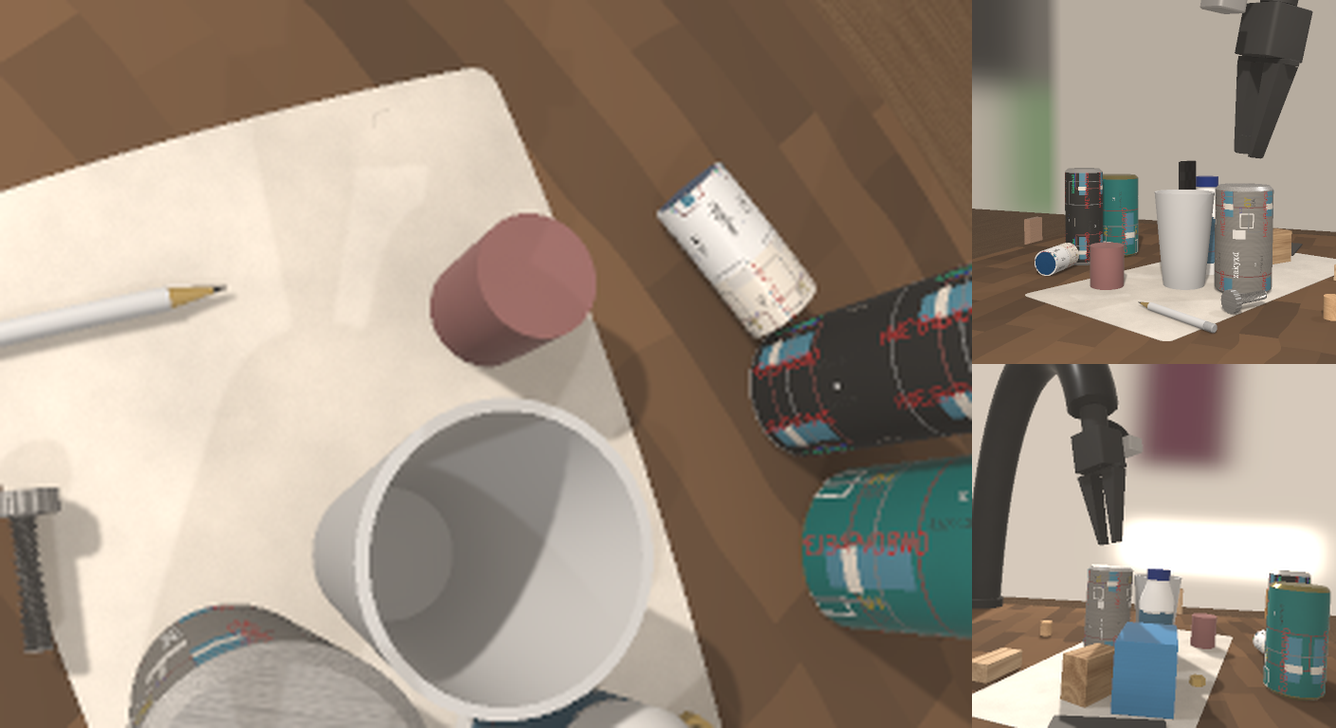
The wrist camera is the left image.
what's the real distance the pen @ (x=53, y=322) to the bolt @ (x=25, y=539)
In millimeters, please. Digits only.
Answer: 70
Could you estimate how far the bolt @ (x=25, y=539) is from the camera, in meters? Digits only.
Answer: 0.251
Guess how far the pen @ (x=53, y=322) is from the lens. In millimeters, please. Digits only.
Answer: 273
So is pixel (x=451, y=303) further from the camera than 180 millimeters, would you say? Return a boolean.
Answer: true
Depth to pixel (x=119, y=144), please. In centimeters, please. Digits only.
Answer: 30.0
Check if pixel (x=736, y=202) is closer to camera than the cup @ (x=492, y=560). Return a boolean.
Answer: false
